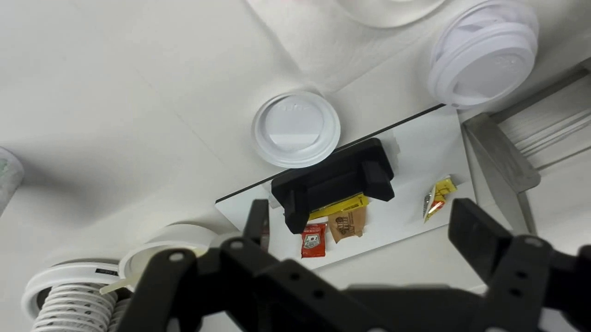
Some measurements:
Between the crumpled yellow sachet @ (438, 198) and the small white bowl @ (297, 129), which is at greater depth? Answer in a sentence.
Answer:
Given the crumpled yellow sachet @ (438, 198) and the small white bowl @ (297, 129), the farther one from the lens is the crumpled yellow sachet.
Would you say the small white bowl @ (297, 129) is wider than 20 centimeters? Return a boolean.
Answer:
False
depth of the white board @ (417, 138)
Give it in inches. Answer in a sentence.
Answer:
Along the camera's viewing axis, the white board @ (417, 138) is 14.8 inches out.
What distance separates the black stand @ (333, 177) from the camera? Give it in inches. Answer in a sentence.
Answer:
Along the camera's viewing axis, the black stand @ (333, 177) is 15.1 inches out.
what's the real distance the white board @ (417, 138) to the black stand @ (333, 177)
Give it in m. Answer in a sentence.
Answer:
In the real scene, the white board @ (417, 138) and the black stand @ (333, 177) are separated by 0.103 meters, point to point.
